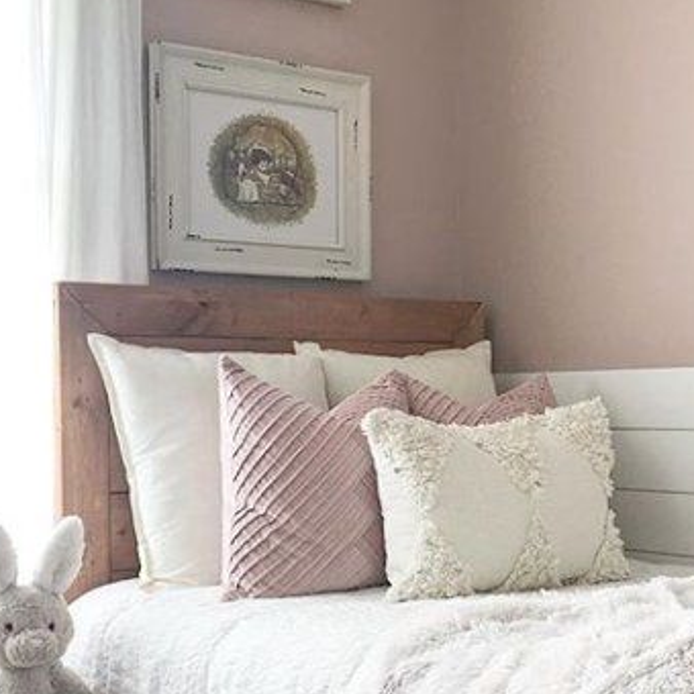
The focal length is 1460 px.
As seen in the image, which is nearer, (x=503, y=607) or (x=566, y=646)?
(x=566, y=646)

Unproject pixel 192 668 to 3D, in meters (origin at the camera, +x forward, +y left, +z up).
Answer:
(2.20, 0.23, -0.48)

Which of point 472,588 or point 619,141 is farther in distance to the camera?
point 619,141

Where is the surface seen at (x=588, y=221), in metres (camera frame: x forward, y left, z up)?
(3.11, -0.52, 0.27)

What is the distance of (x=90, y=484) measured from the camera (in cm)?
269

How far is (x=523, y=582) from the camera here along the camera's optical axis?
7.75 ft

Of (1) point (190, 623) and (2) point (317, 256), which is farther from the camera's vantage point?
(2) point (317, 256)

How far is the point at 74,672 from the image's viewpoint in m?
2.43

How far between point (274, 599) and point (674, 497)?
93 cm

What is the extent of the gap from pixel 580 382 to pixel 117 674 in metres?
1.19

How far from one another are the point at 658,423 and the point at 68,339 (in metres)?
1.16

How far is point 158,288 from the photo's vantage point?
2.79 m

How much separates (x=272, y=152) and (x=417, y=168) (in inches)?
17.0

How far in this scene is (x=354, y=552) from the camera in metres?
2.41

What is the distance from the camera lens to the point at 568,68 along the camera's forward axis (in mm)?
3154

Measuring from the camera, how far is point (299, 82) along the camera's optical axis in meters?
3.13

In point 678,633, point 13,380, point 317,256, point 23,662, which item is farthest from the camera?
point 317,256

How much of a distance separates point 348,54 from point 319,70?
12cm

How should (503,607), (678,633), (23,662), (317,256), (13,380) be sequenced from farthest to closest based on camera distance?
(317,256)
(13,380)
(23,662)
(503,607)
(678,633)

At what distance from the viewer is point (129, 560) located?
273 centimetres

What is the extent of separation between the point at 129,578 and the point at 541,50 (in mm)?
1457

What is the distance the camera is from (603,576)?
2480 mm

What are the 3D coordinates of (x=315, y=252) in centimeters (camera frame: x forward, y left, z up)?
(316, 7, 21)
